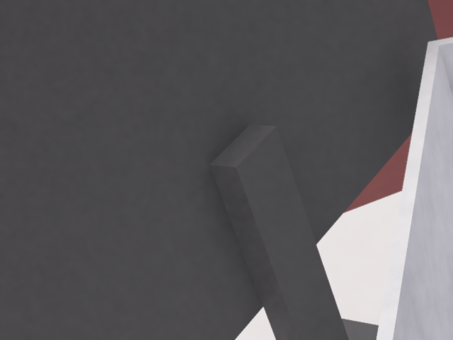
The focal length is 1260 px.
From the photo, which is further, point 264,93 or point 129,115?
point 264,93

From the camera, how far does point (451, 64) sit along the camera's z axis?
1.12 metres

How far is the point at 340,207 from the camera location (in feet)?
3.53

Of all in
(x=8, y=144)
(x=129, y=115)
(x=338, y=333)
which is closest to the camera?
(x=8, y=144)

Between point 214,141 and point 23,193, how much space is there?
18.9cm

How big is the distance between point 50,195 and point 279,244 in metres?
0.22

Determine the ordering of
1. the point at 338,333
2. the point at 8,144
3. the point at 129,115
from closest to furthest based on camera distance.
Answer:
the point at 8,144, the point at 129,115, the point at 338,333

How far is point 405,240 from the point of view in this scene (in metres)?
0.88

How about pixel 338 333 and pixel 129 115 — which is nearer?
pixel 129 115

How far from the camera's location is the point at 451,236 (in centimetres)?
103.4

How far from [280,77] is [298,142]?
0.06 metres

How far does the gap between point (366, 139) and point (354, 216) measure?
0.25m

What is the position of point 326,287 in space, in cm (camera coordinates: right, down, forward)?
(8.1, 9.5, 102.2)

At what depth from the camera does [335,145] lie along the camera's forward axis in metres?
1.06

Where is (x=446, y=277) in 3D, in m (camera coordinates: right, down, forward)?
(0.172, 0.084, 0.989)

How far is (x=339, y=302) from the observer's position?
1216mm

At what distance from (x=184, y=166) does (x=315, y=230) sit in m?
0.18

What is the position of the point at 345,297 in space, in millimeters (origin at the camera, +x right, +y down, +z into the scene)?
(115, 123, 1219)

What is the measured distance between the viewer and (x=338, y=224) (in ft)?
4.37

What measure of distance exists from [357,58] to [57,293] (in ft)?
1.24

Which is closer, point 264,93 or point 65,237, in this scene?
point 65,237

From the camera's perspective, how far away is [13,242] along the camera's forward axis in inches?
31.29

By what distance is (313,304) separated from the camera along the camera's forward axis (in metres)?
1.01
